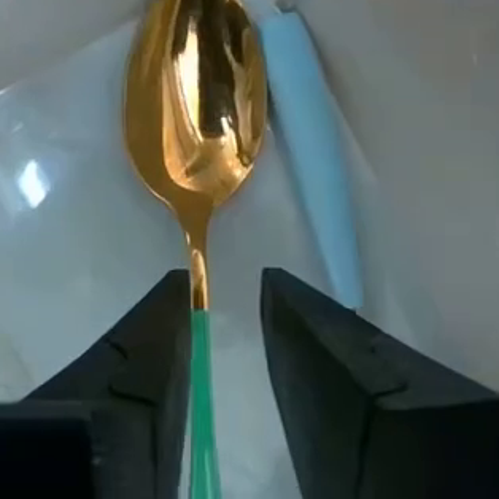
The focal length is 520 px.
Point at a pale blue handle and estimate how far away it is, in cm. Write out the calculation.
Position in the image: (307, 142)
Edges: (289, 166), (343, 154)
Apparent span = √((343 − 289)² + (166 − 154)²) = 55 px
Actual span ≈ 1.7 cm
Distance = focal length × actual span / apparent span = 520 × 1.7 / 55 = 16.1 cm
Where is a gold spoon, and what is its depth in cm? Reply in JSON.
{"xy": [197, 86], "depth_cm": 13.9}
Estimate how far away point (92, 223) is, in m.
0.162
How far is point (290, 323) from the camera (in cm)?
8.5
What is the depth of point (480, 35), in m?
0.093
